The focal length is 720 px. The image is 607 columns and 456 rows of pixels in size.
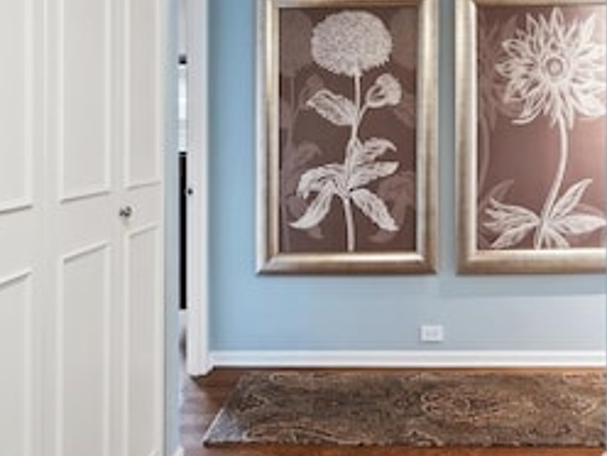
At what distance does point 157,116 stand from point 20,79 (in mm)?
937

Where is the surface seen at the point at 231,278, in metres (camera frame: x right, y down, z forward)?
(-0.36, 0.27, 4.28)

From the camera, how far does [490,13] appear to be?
3.81 m

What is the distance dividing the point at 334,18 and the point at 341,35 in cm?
10

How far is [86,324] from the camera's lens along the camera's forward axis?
216 centimetres

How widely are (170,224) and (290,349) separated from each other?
1.59 metres

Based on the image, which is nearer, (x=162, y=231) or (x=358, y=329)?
(x=162, y=231)

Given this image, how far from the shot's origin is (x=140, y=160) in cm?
252

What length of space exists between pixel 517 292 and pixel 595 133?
998 mm

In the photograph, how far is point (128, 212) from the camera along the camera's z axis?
7.89 ft

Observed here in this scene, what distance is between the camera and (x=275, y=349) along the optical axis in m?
4.24

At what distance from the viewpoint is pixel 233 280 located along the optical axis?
168 inches

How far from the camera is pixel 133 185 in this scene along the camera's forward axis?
246 cm

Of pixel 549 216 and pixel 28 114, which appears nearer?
pixel 28 114

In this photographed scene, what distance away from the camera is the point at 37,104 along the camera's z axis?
180 centimetres

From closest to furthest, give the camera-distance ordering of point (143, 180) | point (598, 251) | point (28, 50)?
point (28, 50)
point (143, 180)
point (598, 251)

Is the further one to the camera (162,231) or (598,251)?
(598,251)

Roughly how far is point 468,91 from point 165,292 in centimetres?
200

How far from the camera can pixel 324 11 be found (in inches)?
157

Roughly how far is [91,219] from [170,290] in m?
0.74

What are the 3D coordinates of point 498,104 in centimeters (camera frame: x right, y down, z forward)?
(108, -69, 385)

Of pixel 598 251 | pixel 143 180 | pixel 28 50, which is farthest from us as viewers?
pixel 598 251

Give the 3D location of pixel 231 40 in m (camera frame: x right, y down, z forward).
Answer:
(-0.37, -1.06, 4.14)
